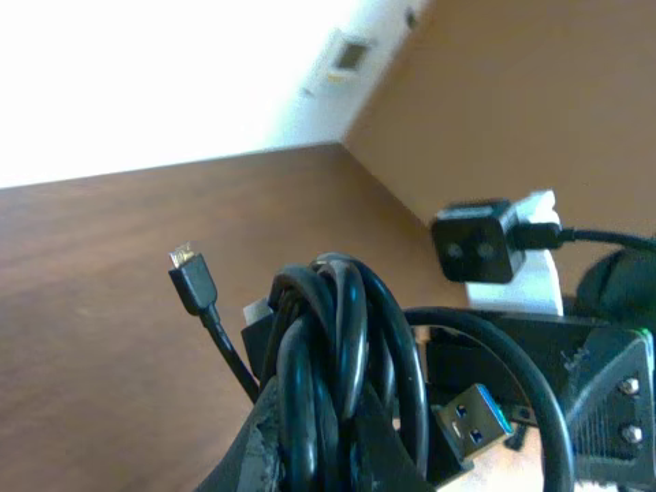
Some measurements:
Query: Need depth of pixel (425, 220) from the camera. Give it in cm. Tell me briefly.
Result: About 98.8 cm.
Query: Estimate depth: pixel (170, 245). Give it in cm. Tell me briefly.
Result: Around 58.4 cm.
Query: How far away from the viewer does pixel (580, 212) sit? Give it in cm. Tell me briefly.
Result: 80.9 cm.
